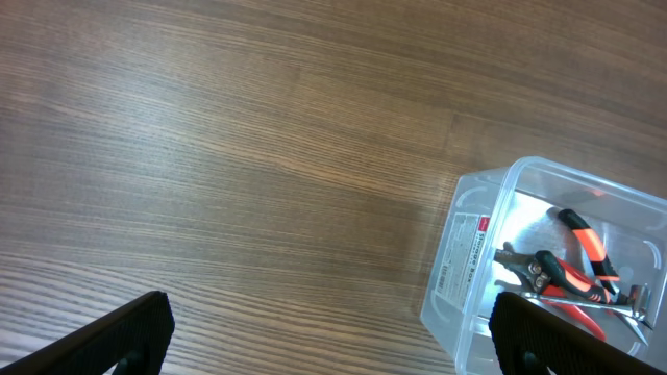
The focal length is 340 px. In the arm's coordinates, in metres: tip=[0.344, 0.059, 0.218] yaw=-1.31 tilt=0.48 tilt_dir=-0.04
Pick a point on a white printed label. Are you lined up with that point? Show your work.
White printed label: pixel (466, 232)
Spot straight below the gripper: (295, 223)
Offset right in the image ≈ 0.145 m
Offset up in the image ≈ -0.004 m
Image right, in the arm's axes = (cos(yaw), sin(yaw)) = (cos(-1.31), sin(-1.31)) = (0.258, -0.966)
Image up, in the arm's axes = (-sin(yaw), cos(yaw)) = (0.966, 0.258)
Move = offset right × image right + offset up × image up = 0.145 × (0.258, -0.966) + (-0.004) × (0.966, 0.258) = (0.034, -0.141) m
Goal = tip + move = (0.344, 0.059) + (0.034, -0.141) = (0.378, -0.082) m
Distance to move = √(0.034² + (-0.141)²) = 0.145 m
Lined up (within 0.02 m)? 0.145 ≥ 0.02, so no
